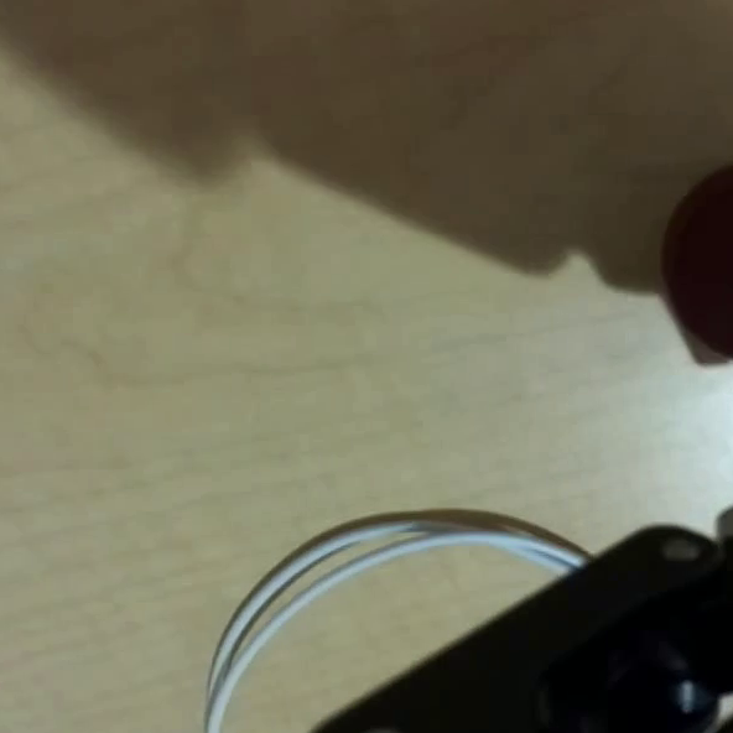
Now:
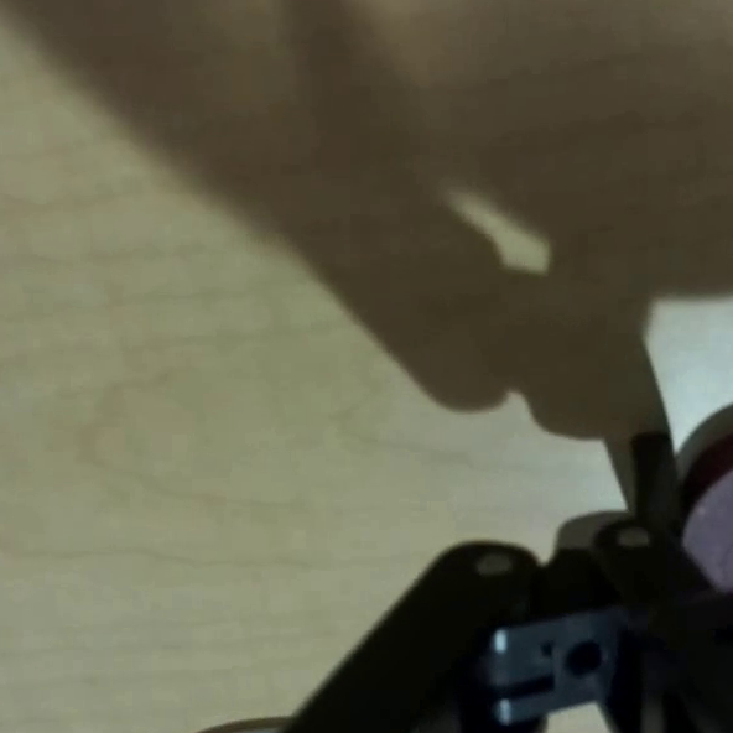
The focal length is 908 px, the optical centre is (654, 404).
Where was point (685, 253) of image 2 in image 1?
[673, 1]
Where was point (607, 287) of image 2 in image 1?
[609, 46]
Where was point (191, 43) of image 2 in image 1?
out of view
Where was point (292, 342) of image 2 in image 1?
[342, 142]
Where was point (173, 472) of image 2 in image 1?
[257, 285]
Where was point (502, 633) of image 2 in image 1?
on the gripper
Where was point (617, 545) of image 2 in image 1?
on the gripper
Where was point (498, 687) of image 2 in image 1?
on the gripper
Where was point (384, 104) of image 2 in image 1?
out of view
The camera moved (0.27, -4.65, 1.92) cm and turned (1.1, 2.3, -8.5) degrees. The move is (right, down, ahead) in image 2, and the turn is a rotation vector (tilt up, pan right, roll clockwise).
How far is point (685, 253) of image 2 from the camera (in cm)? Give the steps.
Match in image 1: (673, 1)
Lens distortion: small
Without the rotation = (673, 1) rotated by (-1.1, -2.3, 8.5) degrees = (694, 27)
Shift in y = 27 - 253 = -226 px
Pixels from centre = 27 - 404 = -377 px
Depth = (focal length * move down - pixels from centre * move ahead) / shift = (908 * (-4.65) - (-377) * 1.92) / (-226) = (-4222.2 - (-723.84)) / (-226) = -3498.36 / (-226) = 15.5 cm
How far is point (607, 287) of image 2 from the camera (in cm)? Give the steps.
Match in image 1: (609, 46)
Lens distortion: small
Without the rotation = (609, 46) rotated by (-1.1, -2.3, 8.5) degrees = (625, 60)
Shift in y = 60 - 287 = -227 px
Pixels from centre = 60 - 404 = -344 px
Depth = (focal length * move down - pixels from centre * move ahead) / shift = (908 * (-4.65) - (-344) * 1.92) / (-227) = (-4222.2 - (-660.48)) / (-227) = -3561.72 / (-227) = 15.7 cm
